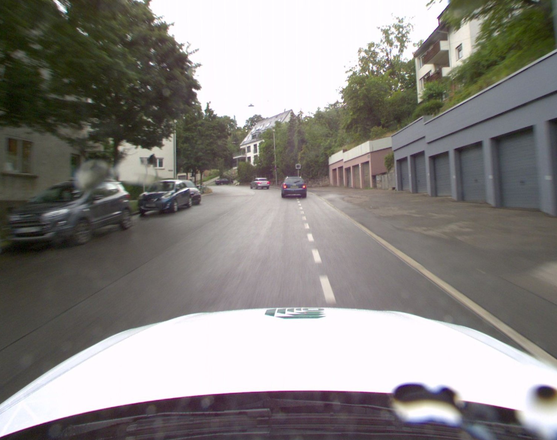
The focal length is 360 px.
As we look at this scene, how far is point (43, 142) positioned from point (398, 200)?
1710 centimetres

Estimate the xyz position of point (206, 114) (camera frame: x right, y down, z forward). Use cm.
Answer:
(-943, -1376, 4641)

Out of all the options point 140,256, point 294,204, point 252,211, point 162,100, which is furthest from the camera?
point 294,204

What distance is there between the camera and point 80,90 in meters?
13.2

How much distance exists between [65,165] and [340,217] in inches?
590

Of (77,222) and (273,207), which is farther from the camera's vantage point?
(273,207)

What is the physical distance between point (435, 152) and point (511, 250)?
12.9m

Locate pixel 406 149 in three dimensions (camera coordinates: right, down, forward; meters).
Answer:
(8.08, -4.44, 22.17)

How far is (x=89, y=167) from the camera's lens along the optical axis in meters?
21.7

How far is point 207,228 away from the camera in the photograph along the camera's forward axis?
1033cm

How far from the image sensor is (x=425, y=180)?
20.3 m

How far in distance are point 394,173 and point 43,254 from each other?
2178cm

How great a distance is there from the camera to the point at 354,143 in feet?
136

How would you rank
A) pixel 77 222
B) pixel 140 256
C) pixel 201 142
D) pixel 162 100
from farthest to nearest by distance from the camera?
pixel 201 142, pixel 162 100, pixel 77 222, pixel 140 256

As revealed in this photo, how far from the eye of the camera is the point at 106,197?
35.4 feet

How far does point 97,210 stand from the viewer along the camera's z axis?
10.3 m

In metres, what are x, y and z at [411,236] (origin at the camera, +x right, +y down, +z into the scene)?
(3.04, 0.33, 8.27)

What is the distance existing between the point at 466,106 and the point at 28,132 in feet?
55.7

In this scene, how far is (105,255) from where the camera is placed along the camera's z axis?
7658 millimetres

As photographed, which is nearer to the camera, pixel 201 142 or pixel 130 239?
pixel 130 239

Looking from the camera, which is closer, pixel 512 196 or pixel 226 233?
pixel 226 233

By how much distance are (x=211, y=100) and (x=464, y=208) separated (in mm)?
39794

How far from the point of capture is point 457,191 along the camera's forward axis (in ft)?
51.9
